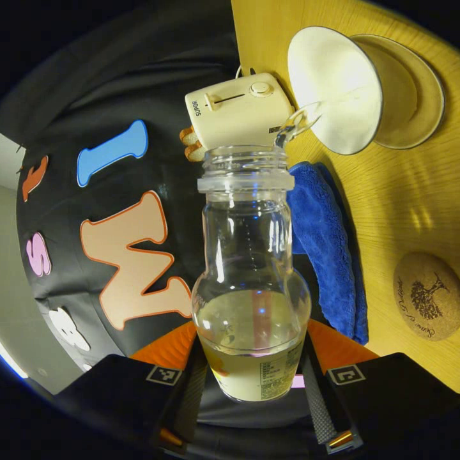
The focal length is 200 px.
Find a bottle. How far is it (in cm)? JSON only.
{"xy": [251, 291], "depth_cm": 8.6}
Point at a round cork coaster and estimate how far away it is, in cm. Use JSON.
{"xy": [421, 283], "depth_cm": 14.1}
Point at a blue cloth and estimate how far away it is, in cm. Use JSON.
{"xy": [324, 240], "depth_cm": 32.2}
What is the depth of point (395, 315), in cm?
21.3
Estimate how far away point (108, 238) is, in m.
0.516
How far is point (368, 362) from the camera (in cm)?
6.6
